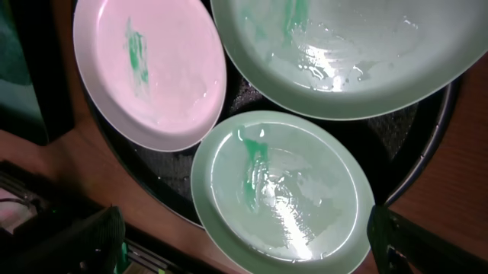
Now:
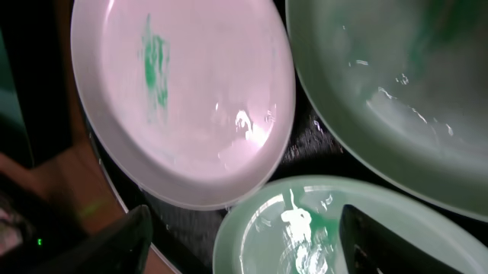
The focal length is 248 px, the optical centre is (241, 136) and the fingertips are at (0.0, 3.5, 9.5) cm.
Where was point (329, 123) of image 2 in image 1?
[248, 77]
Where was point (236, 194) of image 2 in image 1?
[201, 136]
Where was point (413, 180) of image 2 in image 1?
[300, 106]
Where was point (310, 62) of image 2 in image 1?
[233, 42]
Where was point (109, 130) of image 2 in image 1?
[107, 106]
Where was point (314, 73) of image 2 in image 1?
[237, 48]
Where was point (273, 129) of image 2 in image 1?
[219, 87]
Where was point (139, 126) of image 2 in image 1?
[129, 100]
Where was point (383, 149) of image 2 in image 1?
[282, 90]
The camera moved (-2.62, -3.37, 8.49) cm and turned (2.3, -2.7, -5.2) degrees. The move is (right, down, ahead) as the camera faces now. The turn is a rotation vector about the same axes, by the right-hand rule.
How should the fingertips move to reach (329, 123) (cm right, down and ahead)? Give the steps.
Same point in image 1: (248, 77)
Lens distortion: small
Without the rotation = (248, 77) rotated by (-2.3, 2.7, 5.2) degrees = (264, 89)
Shift in x = 264 - 329 = -65 px
Pixels from centre = 264 - 241 = 23 px
Depth = (focal length * move right - pixels from centre * move ahead) / shift = (248 * (-2.62) - 23 * 8.49) / (-65) = (-649.76 - 195.27) / (-65) = -845.03 / (-65) = 13.0 cm
Right of the camera = (x - centre x) * depth / focal length = (329 - 241) * 13.0 / 248 = 4.6 cm
Down from the camera = (y - centre y) * depth / focal length = (123 - 136) * 13.0 / 248 = -0.7 cm
Offset = (right, down, depth) - fingertips = (4.6, -0.7, 13.0) - (0.0, 3.5, 9.5) = (4.6, -4.2, 3.5) cm
Is that point where the fingertips would close? no
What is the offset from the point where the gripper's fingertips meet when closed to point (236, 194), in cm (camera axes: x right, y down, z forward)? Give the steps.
Same point in image 1: (201, 136)
Lens distortion: small
Without the rotation = (201, 136) rotated by (-2.3, 2.7, 5.2) degrees = (213, 143)
Shift in y = 143 - 194 = -51 px
Pixels from centre = 143 - 136 = 7 px
Depth = (focal length * move down - pixels from centre * move ahead) / shift = (248 * (-3.37) - 7 * 8.49) / (-51) = (-835.76 - 59.43) / (-51) = -895.19 / (-51) = 17.6 cm
Right of the camera = (x - centre x) * depth / focal length = (236 - 241) * 17.6 / 248 = -0.4 cm
Down from the camera = (y - centre y) * depth / focal length = (194 - 136) * 17.6 / 248 = 4.1 cm
Offset = (right, down, depth) - fingertips = (-0.4, 4.1, 17.6) - (0.0, 3.5, 9.5) = (-0.4, 0.6, 8.1) cm
Is that point where the fingertips would close? no
